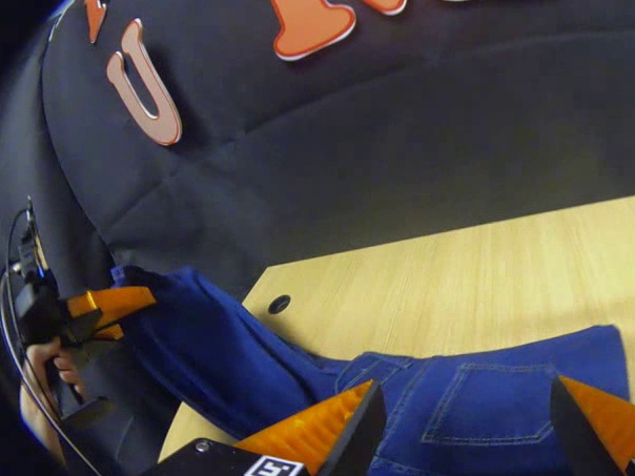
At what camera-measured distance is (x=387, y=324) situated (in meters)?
0.432

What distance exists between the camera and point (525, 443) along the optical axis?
178mm

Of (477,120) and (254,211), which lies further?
(254,211)

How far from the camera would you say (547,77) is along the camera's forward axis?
11.25 inches

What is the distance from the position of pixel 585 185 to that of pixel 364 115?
342mm

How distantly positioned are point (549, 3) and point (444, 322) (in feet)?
1.490

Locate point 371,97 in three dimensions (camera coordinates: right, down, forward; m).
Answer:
(0.057, -0.212, 0.412)

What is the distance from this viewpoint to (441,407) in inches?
9.97

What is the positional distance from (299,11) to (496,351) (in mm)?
519

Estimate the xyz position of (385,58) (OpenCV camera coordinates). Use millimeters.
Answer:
(62, -253, 363)

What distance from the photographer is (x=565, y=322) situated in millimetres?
267

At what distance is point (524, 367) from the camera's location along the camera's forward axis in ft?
0.794

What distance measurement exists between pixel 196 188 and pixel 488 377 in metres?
0.665

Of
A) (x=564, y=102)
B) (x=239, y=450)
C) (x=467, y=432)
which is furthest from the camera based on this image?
(x=564, y=102)

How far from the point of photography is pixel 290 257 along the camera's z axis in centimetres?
75.2

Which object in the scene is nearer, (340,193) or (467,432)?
(467,432)

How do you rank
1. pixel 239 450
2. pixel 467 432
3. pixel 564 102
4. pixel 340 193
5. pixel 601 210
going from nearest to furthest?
pixel 239 450
pixel 467 432
pixel 564 102
pixel 601 210
pixel 340 193

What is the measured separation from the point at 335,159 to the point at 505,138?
0.255 meters

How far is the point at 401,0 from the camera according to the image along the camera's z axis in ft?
0.967

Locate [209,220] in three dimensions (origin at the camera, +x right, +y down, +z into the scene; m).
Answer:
(-0.255, -0.045, 0.754)

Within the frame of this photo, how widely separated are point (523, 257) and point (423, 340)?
0.616 ft

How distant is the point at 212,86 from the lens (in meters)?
0.497

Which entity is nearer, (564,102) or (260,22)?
(564,102)
